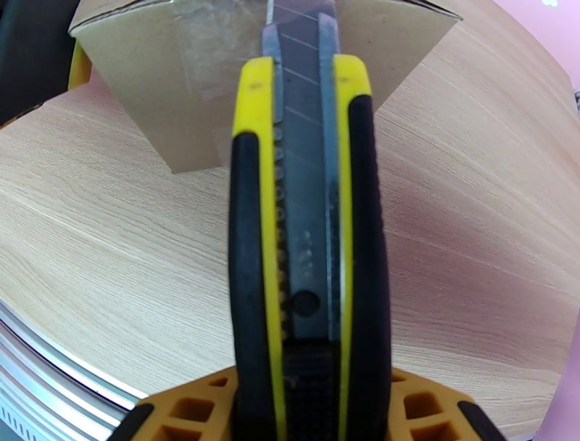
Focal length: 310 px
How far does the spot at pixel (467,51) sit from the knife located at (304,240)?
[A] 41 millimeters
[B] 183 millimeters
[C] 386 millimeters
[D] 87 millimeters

C

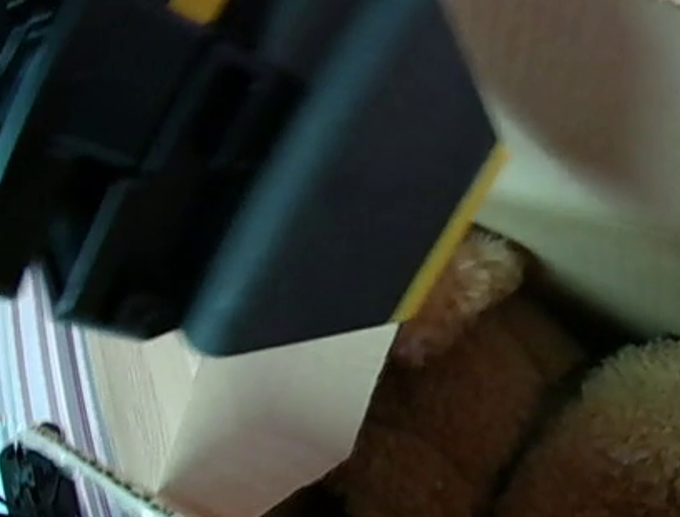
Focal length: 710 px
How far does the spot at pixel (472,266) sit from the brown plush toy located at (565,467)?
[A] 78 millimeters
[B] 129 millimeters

A

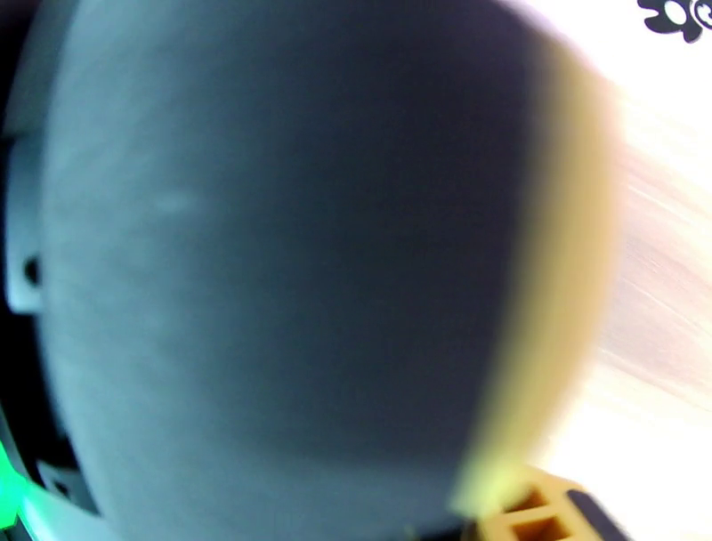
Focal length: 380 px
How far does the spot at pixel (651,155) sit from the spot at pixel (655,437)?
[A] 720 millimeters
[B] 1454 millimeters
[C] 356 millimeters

C

